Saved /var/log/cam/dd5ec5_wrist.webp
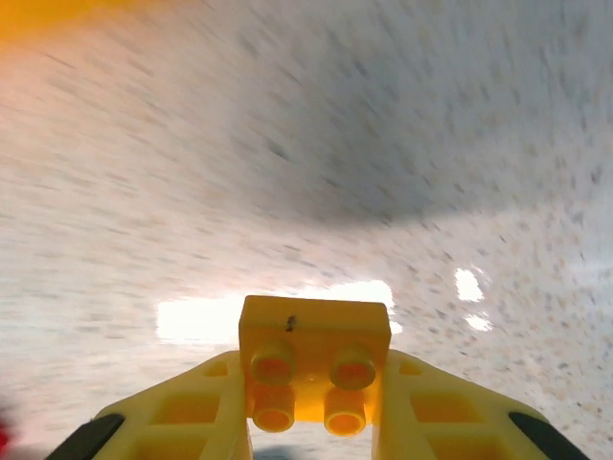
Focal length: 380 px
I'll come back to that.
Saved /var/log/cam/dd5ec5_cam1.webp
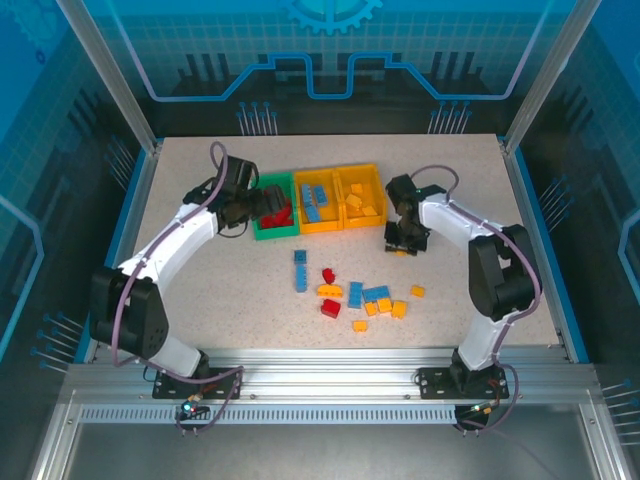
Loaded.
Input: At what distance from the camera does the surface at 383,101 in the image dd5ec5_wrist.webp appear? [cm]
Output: 11.2 centimeters
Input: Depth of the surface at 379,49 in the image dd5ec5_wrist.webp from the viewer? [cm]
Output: 10.7 centimeters
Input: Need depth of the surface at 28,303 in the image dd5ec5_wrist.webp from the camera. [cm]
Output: 15.3 centimeters
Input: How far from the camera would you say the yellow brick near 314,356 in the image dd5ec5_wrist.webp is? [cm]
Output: 8.1 centimeters
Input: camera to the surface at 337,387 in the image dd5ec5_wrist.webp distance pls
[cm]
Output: 8.3 centimeters
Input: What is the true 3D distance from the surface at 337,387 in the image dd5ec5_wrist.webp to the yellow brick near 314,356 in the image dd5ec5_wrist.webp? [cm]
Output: 0.9 centimeters
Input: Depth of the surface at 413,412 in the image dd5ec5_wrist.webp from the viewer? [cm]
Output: 6.4 centimeters
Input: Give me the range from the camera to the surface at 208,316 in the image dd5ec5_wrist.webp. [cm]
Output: 14.6 centimeters
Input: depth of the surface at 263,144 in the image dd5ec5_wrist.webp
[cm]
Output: 12.0 centimeters
